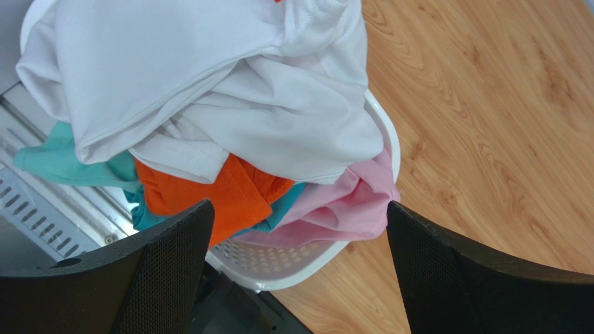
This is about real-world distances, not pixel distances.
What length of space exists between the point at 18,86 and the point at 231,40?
0.299 m

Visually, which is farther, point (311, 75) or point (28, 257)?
point (28, 257)

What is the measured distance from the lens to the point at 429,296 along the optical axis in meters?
0.099

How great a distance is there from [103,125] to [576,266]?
70.4 centimetres

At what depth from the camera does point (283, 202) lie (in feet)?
0.987

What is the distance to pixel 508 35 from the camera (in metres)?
0.478

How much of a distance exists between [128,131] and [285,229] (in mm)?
214

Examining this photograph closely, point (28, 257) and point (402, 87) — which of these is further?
point (402, 87)

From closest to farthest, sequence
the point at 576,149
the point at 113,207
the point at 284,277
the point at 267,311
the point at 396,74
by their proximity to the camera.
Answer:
the point at 284,277, the point at 113,207, the point at 267,311, the point at 396,74, the point at 576,149

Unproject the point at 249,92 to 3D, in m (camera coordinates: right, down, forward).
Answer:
(-0.033, -0.050, 0.194)

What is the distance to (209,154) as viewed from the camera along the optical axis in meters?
0.214

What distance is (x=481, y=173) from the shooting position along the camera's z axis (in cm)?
46.5

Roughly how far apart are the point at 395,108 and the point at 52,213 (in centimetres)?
44.4

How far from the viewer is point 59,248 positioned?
1.086 ft

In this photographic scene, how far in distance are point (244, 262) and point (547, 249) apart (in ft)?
1.643

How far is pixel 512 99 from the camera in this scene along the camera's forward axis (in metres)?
0.479

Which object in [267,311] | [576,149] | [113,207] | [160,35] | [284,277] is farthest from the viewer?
[576,149]

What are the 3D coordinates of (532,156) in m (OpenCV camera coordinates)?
(0.378, -0.022, 0.488)

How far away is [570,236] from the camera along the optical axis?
0.506m

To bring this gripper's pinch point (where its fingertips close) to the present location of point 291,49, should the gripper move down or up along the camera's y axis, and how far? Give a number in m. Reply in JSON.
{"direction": "up", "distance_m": 0.093}

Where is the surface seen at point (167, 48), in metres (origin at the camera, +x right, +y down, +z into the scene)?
(-0.086, -0.078, 0.191)

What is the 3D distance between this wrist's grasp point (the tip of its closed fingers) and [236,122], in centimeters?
8.7

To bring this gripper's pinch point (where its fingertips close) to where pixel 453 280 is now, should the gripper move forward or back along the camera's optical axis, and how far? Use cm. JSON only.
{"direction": "back", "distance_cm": 6.5}

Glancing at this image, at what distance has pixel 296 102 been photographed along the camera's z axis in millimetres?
200

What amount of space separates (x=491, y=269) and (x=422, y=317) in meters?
0.046

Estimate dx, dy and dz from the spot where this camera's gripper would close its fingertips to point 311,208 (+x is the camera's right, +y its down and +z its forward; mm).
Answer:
(11, 21, 164)
